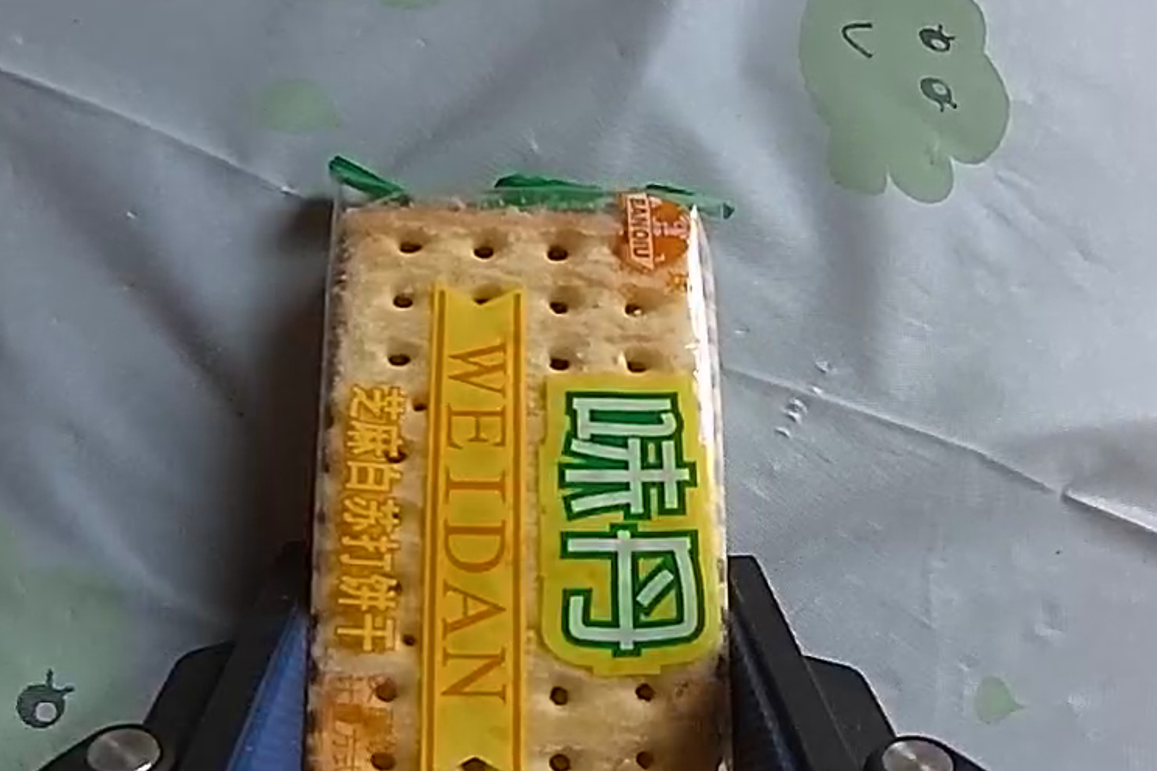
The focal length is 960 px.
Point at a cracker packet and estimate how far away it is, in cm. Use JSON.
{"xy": [520, 456], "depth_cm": 10.9}
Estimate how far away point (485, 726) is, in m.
0.096
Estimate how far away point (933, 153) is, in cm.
15.9
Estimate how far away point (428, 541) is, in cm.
10.4
